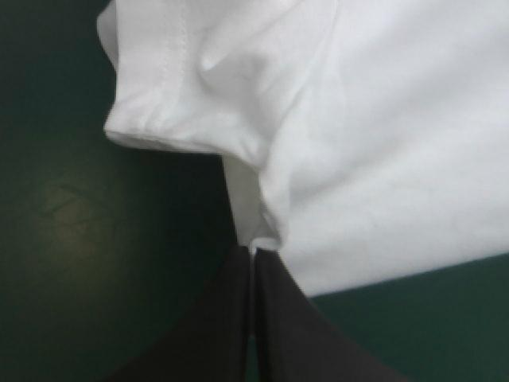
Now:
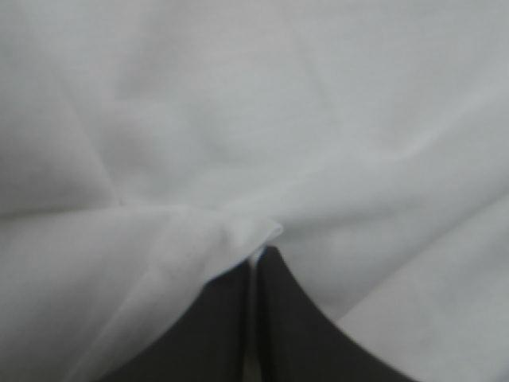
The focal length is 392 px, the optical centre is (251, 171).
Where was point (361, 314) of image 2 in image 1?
out of view
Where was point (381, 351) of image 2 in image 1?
out of view
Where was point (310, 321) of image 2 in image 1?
on the gripper
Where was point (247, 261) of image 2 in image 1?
on the gripper
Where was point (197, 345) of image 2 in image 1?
on the gripper
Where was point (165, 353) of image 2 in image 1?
on the gripper
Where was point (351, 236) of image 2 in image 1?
out of view
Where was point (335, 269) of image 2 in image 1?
out of view
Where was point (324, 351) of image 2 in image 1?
on the gripper
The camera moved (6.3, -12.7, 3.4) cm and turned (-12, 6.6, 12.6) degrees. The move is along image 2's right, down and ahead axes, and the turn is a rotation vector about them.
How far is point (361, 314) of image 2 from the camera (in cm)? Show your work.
Match in image 1: out of view, so can't triangulate
Depth by eye ≈ 12.4 cm
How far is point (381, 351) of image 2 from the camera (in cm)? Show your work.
Match in image 1: out of view, so can't triangulate
Depth by eye ≈ 12.5 cm
